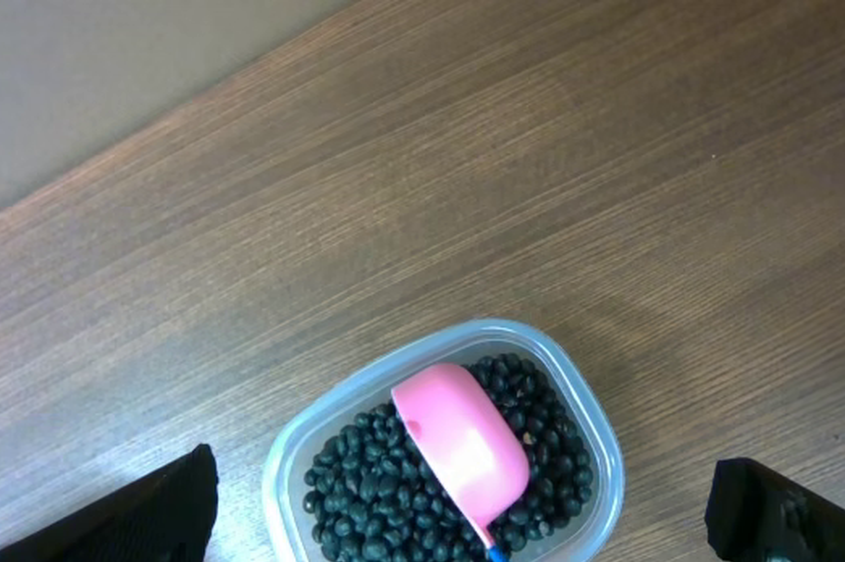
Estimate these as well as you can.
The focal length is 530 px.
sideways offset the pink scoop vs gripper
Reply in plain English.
About 0.7 centimeters left, I think.
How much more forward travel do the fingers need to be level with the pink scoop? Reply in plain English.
Something like 10.2 centimeters.
